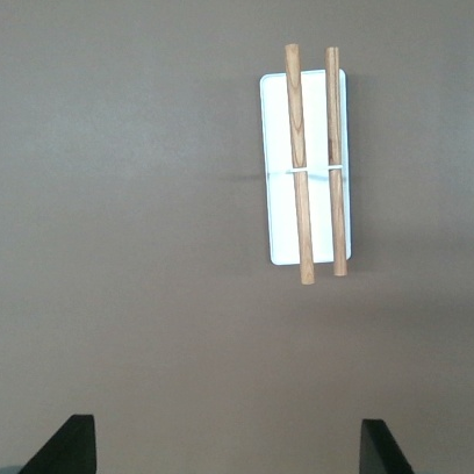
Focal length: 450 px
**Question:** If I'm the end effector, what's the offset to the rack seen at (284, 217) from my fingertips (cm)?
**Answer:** Right by 4.4cm / up by 9.8cm / forward by 42.4cm.

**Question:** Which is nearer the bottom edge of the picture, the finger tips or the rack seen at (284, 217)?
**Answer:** The finger tips.

